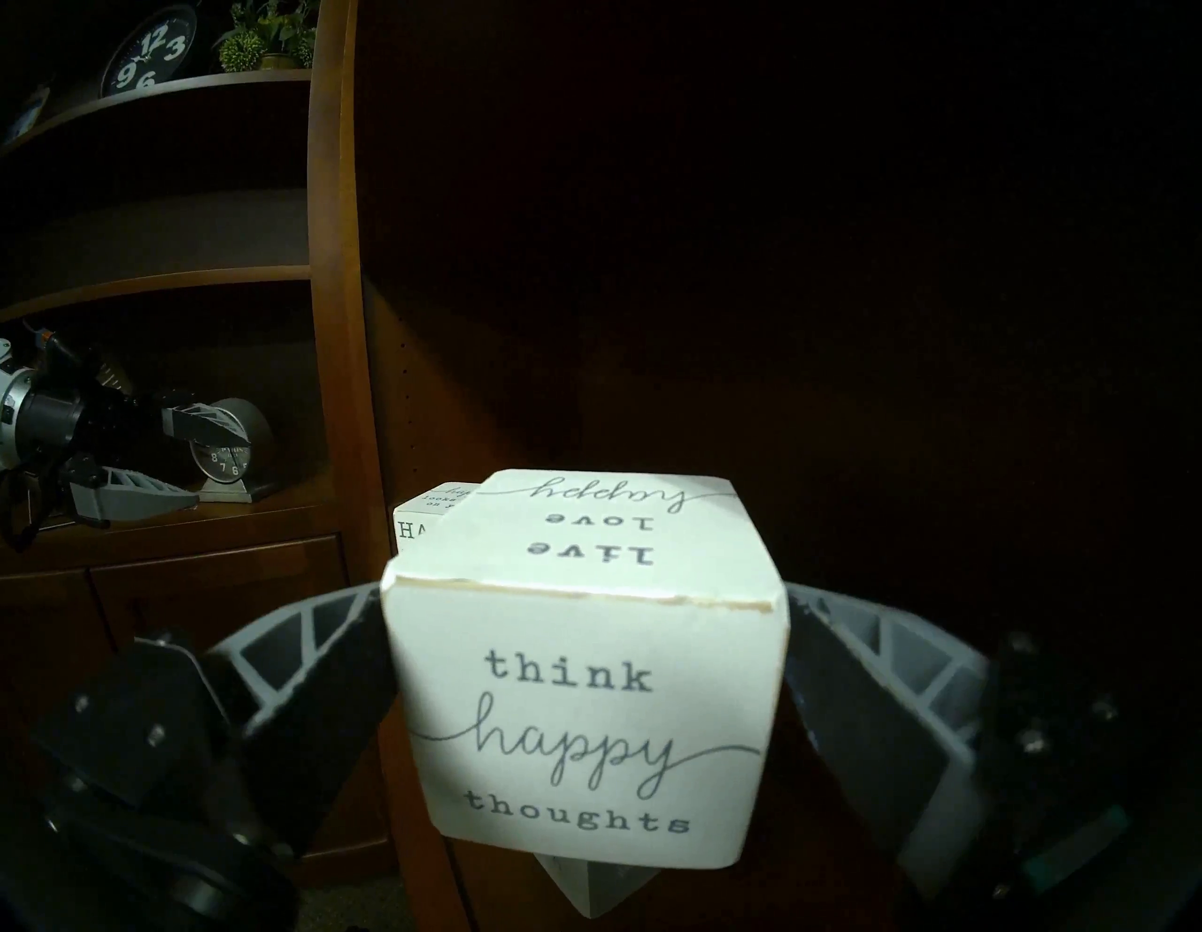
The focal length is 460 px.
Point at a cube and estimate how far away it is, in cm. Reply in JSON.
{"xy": [590, 626], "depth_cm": 7.4}
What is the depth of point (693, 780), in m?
0.080
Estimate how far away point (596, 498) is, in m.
0.114
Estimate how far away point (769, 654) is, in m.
0.071
